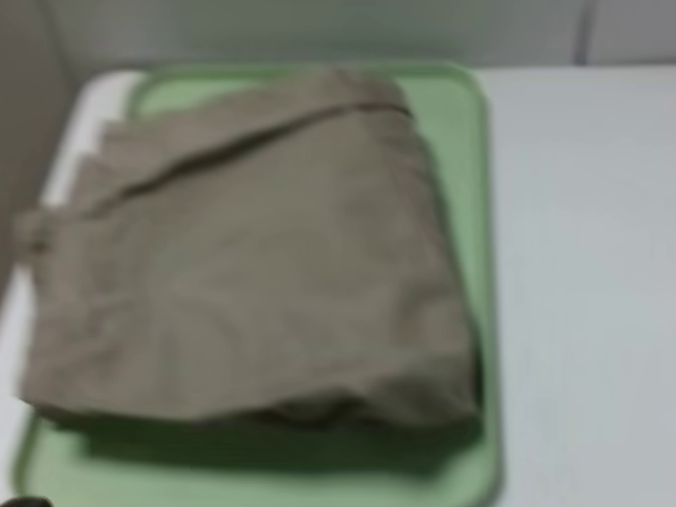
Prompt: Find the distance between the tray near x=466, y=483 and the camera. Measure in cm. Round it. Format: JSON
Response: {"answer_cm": 50}

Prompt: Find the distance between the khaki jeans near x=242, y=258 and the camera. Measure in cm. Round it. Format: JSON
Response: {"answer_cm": 56}

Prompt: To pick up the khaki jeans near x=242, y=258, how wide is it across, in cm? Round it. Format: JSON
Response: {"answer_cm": 26}

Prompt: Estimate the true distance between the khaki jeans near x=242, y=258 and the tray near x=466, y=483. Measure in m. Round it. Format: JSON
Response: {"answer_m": 0.19}

